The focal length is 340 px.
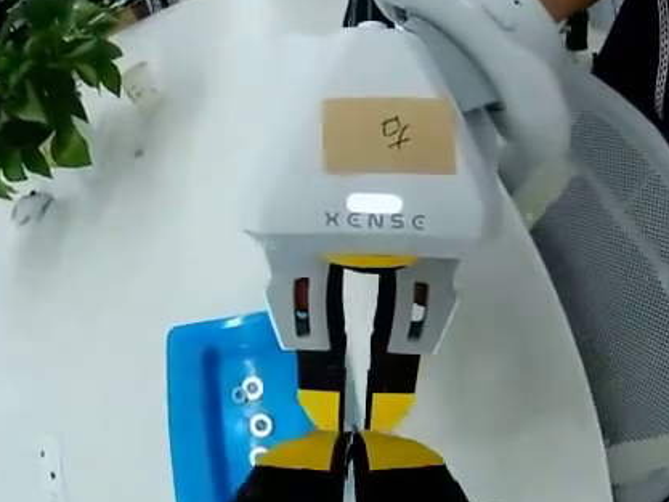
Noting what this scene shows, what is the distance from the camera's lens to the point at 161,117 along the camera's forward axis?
51.9 centimetres

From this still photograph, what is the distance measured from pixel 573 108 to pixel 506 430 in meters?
0.317

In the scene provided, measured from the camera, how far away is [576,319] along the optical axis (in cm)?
31.4

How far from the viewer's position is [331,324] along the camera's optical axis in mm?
148

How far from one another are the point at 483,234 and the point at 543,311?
27.1 centimetres

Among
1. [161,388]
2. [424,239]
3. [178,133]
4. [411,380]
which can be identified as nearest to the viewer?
[424,239]

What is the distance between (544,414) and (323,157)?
28.7 centimetres

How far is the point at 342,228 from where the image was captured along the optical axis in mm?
63

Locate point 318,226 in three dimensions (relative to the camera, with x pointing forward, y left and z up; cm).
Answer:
(6.4, 0.3, 0.5)

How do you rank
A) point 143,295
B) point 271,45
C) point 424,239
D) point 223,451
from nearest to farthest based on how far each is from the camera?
point 424,239 < point 223,451 < point 143,295 < point 271,45

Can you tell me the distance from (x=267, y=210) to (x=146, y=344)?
0.318m

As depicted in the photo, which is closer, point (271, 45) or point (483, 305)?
point (483, 305)

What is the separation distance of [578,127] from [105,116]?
2.766ft

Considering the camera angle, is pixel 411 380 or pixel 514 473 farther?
pixel 514 473

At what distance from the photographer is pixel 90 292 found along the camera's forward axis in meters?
0.349

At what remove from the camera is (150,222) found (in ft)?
1.276

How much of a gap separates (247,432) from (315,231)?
251mm

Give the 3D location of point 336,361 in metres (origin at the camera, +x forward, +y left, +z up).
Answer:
(0.150, -0.001, -0.051)

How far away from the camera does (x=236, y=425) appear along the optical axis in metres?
0.253

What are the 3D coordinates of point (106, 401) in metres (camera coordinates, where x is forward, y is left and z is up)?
(0.275, 0.246, -0.154)

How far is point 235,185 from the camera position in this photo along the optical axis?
39.7 centimetres

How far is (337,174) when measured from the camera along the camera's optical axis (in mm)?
62
